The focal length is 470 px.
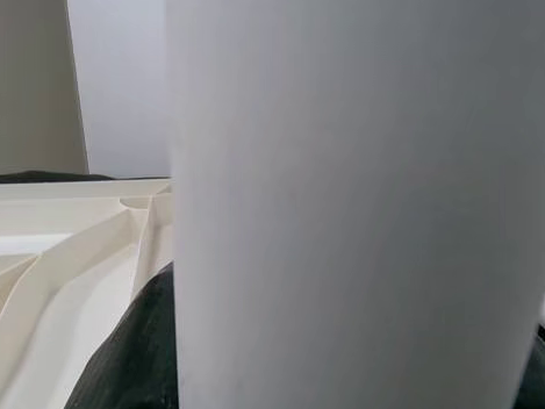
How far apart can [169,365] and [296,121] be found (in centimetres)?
3.6

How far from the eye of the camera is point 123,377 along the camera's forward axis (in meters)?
0.06

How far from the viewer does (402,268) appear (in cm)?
5.0

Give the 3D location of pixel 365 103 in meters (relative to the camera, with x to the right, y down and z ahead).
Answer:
(0.009, -0.010, 0.046)

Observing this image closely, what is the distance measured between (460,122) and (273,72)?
19 mm

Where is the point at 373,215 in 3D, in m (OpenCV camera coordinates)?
(0.010, 0.001, 0.048)

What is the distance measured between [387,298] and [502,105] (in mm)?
23

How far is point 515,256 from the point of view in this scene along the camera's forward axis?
0.176 ft

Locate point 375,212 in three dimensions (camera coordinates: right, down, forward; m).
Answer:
(0.010, 0.001, 0.048)

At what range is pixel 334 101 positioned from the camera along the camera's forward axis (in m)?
0.05

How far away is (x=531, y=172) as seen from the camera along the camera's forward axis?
50 millimetres

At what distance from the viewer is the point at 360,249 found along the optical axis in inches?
1.95

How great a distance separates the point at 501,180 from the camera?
49 millimetres

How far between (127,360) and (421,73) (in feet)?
0.17

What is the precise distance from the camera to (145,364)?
62 mm

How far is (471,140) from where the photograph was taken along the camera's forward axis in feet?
0.15

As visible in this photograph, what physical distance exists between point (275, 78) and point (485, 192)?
0.96 inches

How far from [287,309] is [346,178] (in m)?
0.02
